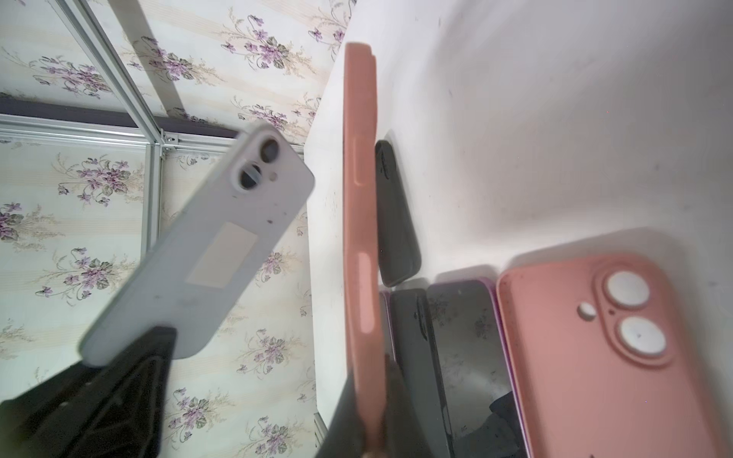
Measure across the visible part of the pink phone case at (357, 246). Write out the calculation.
True size ~ 1.1 cm
Edge pixels: (343, 247), (377, 246)
Size in the image = sqrt((377 - 343)**2 + (247 - 246)**2) = 34 px
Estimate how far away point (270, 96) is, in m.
0.637
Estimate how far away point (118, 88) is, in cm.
48.6
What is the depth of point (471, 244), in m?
0.190
